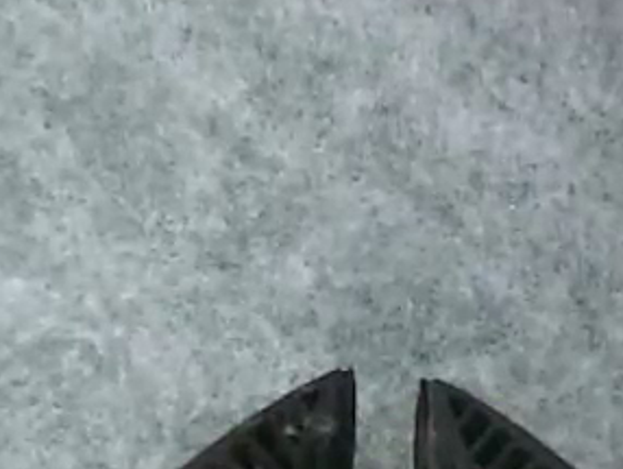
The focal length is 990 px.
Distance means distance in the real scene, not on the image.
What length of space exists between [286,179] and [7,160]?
5.4cm

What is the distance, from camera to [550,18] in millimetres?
210

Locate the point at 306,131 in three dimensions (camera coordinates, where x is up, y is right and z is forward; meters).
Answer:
(0.021, -0.001, 0.205)

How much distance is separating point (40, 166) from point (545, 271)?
0.104 meters

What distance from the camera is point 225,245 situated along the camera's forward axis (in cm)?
20.3

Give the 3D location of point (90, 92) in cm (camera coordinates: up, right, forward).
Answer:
(2.8, -4.3, 20.3)

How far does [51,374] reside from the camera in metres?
0.198

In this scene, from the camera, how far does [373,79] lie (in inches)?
8.15

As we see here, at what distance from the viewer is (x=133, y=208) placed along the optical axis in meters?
0.202

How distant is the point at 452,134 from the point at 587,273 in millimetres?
42

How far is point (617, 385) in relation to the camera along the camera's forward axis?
20.6 cm

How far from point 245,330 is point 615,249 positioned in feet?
0.264

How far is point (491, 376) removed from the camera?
0.670 ft

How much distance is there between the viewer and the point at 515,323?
20.5 cm

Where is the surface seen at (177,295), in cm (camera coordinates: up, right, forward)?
(-1.2, -2.6, 20.1)

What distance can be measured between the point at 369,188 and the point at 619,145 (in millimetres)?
56

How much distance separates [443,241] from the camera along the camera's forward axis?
0.206 meters
